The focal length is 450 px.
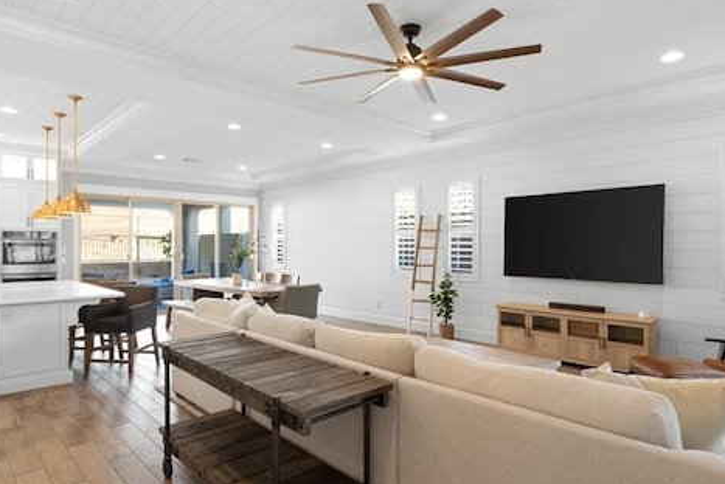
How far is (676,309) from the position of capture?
4740 mm

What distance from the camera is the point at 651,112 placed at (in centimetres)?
483

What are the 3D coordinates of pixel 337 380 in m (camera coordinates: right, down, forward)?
(-0.12, 0.64, 2.08)

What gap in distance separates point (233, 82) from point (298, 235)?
5484mm

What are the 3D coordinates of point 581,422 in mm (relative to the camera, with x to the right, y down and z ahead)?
(762, 631, 1558)

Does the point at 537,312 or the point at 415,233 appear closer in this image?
the point at 537,312

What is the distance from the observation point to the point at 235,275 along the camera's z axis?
717 cm

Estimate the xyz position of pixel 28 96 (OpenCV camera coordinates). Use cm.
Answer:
(-350, -152, 479)

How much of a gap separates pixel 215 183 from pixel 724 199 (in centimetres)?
854

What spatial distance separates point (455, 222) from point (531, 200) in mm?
1251

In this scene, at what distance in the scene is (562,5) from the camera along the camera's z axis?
296 cm

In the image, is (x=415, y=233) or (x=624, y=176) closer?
(x=624, y=176)

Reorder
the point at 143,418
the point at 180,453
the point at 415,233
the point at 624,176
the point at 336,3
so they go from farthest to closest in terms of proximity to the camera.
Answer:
the point at 415,233 → the point at 624,176 → the point at 143,418 → the point at 336,3 → the point at 180,453

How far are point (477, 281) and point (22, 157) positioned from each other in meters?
7.12

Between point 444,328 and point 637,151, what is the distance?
3249 millimetres

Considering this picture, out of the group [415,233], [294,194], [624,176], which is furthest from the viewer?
[294,194]

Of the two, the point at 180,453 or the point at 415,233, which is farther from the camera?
the point at 415,233

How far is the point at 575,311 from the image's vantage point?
203 inches

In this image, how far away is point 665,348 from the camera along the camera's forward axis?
481 cm

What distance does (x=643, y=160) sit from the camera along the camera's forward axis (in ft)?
16.4

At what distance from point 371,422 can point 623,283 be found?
410 centimetres

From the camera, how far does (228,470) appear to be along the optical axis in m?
2.29

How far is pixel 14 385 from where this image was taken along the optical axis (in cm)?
413
